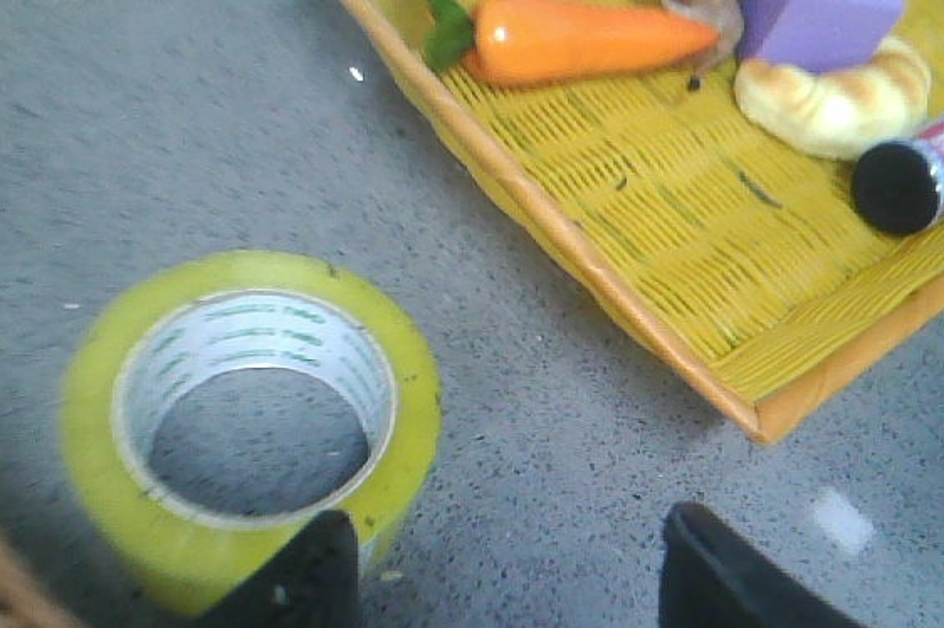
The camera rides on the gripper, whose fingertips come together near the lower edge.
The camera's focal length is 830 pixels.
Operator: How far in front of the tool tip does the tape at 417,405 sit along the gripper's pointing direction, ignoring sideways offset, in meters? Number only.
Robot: 0.154
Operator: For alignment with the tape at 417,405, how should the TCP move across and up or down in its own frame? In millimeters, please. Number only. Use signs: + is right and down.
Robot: (-28, 35)
